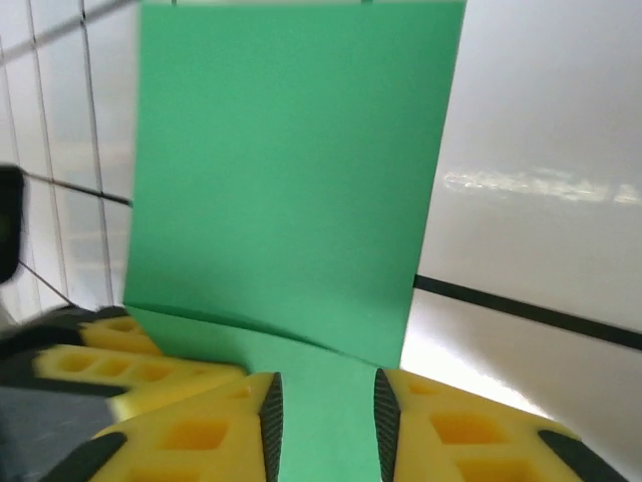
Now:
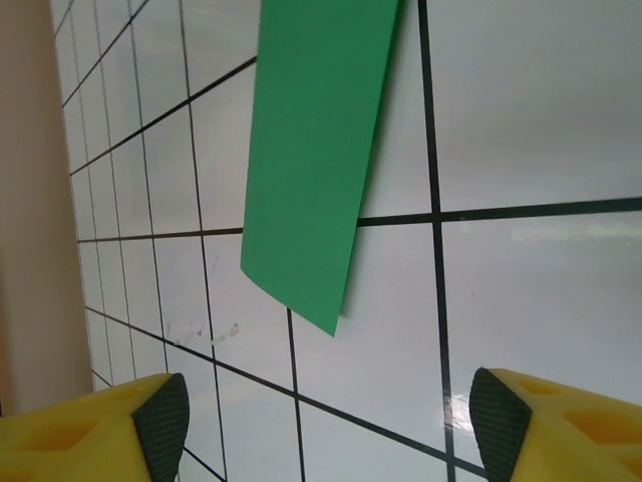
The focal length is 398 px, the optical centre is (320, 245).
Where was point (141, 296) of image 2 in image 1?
[45, 246]
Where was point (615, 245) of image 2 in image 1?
[560, 371]
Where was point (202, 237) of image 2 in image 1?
[100, 198]
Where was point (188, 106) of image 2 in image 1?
[83, 29]
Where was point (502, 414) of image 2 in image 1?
on the gripper
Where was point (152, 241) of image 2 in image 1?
[53, 188]
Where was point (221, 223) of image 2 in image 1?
[120, 190]
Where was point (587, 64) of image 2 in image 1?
[579, 118]
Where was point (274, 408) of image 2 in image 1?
hidden
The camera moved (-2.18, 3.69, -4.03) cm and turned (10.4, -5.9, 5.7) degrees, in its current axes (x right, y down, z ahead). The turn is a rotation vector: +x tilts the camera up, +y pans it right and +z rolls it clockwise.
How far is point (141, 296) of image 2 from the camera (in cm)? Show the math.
Match in image 1: (45, 246)
Lens distortion: small
With the camera's turn undone = (45, 246) rotated by (-10.4, 5.9, -5.7) degrees = (101, 341)
Disparity in y = 341 − 296 = 45 px
Pixels from centre = 341 − 245 = 96 px
Depth = (focal length × move down − pixels from centre × move ahead) ÷ disparity = (398 × 3.69 − 96 × (-4.03)) ÷ 45 = (1468.62 − (-386.88)) ÷ 45 = 1855.5 ÷ 45 = 41.2 cm
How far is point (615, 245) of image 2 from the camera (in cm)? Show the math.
Match in image 1: (560, 371)
Lens distortion: small
With the camera's turn undone = (560, 371) rotated by (-10.4, 5.9, -5.7) degrees = (659, 438)
Disparity in y = 438 − 245 = 193 px
Pixels from centre = 438 − 245 = 193 px
Depth = (focal length × move down − pixels from centre × move ahead) ÷ disparity = (398 × 3.69 − 193 × (-4.03)) ÷ 193 = (1468.62 − (-777.79)) ÷ 193 = 2246.41 ÷ 193 = 11.6 cm
